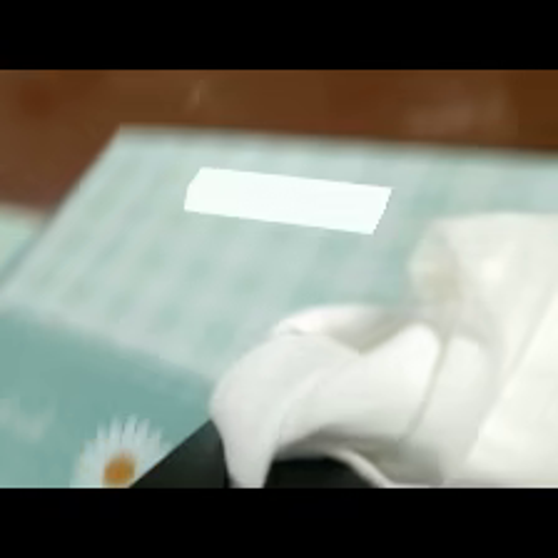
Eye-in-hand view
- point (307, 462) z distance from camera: 0.143 m.
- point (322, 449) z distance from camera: 0.138 m.
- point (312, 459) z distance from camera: 0.143 m.
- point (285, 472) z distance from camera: 0.141 m.
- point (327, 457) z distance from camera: 0.144 m.
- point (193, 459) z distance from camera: 0.147 m.
